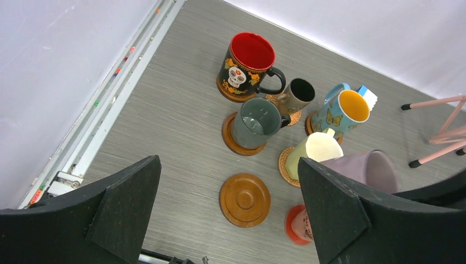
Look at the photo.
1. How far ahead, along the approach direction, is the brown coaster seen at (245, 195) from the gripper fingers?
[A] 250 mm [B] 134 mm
B
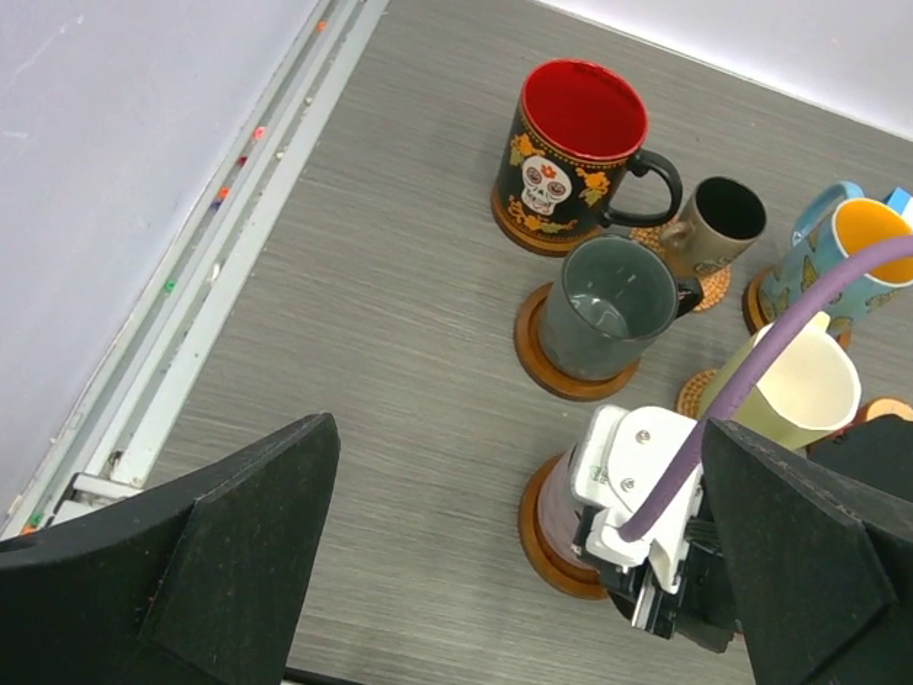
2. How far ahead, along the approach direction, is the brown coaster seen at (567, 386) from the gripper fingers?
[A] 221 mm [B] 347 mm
A
